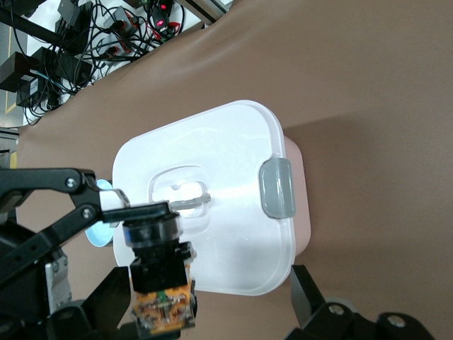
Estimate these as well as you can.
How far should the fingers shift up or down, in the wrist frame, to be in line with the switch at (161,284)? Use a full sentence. In the gripper frame, the vertical correction needed to align with the switch at (161,284) is 7 mm down.
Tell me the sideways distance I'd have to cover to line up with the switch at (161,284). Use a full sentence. The horizontal offset in the image from the tool tip to the switch at (161,284) is 29 mm left.
